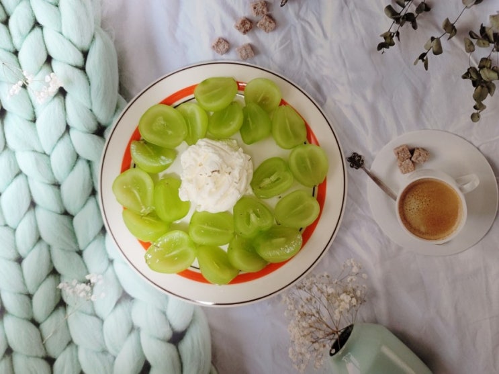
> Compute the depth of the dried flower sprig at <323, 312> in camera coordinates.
20.9 inches
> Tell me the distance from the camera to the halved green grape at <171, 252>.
19.8 inches
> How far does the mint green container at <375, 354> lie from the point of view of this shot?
19.8 inches
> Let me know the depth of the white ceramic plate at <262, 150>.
20.6 inches
